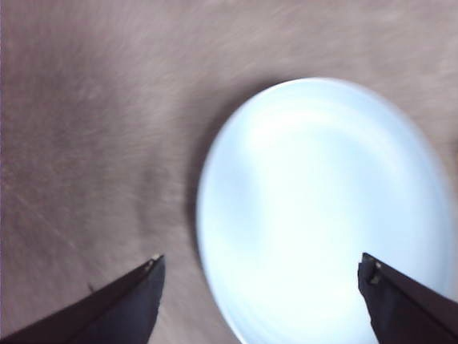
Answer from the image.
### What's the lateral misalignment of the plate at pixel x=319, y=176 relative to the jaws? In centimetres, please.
right 4.1 centimetres

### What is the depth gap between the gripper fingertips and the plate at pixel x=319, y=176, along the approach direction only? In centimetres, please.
13.4 centimetres

